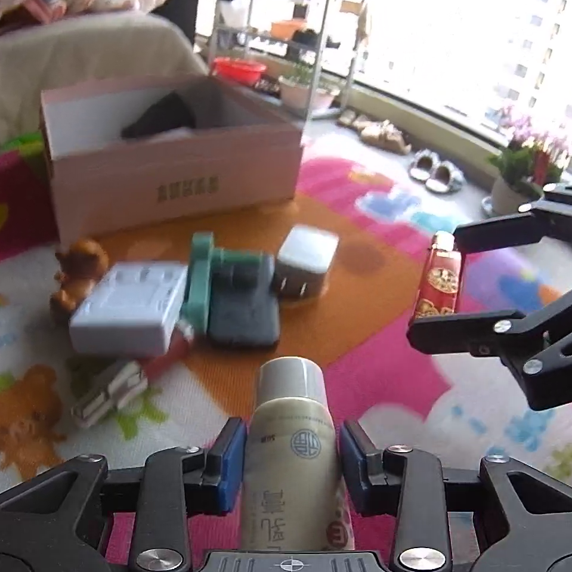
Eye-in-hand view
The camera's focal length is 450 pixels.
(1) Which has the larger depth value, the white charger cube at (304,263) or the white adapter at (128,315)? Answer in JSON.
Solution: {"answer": "white charger cube"}
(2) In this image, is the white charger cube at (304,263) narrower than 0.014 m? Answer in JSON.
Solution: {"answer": false}
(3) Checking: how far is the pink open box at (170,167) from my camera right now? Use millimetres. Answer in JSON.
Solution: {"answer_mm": 295}
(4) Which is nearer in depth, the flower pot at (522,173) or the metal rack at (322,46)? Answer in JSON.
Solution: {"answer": "flower pot"}
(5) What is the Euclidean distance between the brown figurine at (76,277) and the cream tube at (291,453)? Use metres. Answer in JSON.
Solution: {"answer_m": 0.173}
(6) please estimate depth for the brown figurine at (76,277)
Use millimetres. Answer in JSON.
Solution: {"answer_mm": 231}
